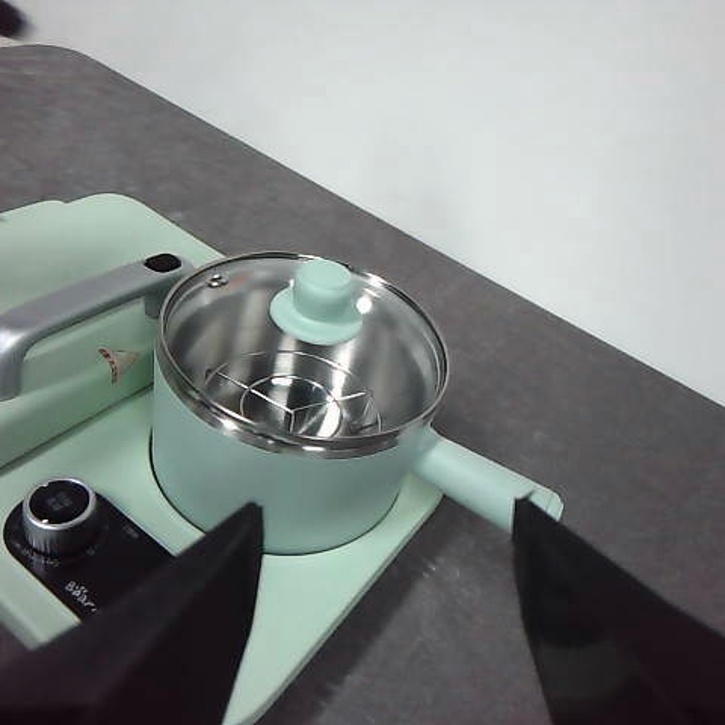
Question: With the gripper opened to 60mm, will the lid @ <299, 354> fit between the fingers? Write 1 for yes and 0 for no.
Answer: 0

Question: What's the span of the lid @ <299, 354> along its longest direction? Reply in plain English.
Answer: It comes to about 151mm.

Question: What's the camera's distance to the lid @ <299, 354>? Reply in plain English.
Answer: That's 426mm.

